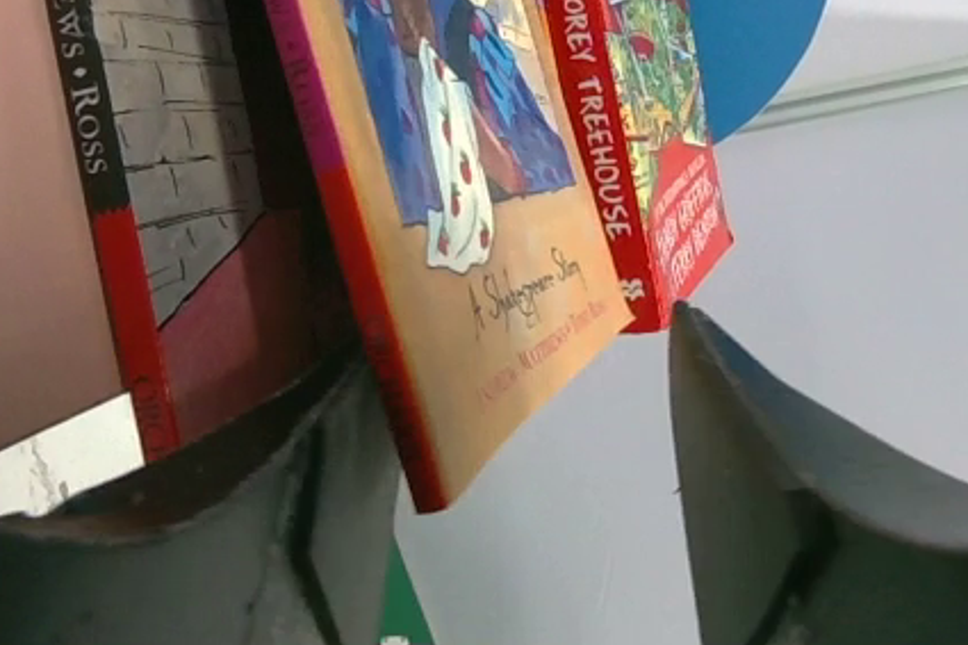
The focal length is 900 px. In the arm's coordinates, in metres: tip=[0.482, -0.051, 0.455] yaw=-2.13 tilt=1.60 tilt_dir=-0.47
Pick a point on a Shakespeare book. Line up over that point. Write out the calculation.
Shakespeare book: pixel (190, 147)
Where the gripper would land: (486, 331)
Offset right in the picture ≈ -0.053 m
Offset up in the picture ≈ -0.002 m
Picture right, in the arm's axes = (cos(yaw), sin(yaw)) = (cos(-2.13), sin(-2.13)) = (-0.531, -0.848)
Picture up, in the arm's axes = (-sin(yaw), cos(yaw)) = (0.848, -0.531)
Move = offset right * picture right + offset up * picture up = -0.053 * (-0.531, -0.848) + (-0.002) * (0.848, -0.531) = (0.026, 0.046) m
Target = tip + move = (0.482, -0.051) + (0.026, 0.046) = (0.508, -0.005) m
Distance to move = sqrt(0.026^2 + 0.046^2) = 0.053 m
Lined up before moving (within 0.02 m)? 0.053 >= 0.02, so no
